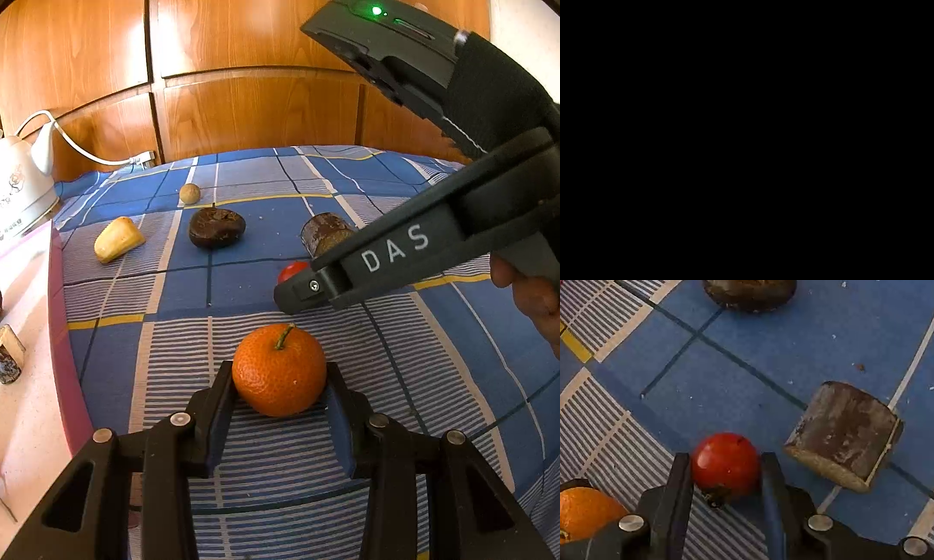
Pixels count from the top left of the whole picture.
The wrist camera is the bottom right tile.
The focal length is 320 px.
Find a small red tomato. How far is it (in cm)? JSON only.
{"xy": [726, 465], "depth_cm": 10.7}
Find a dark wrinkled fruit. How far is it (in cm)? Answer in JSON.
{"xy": [748, 280], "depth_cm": 14.0}
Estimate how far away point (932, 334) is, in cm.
12.9
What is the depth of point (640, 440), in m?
0.14
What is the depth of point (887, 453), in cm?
9.1
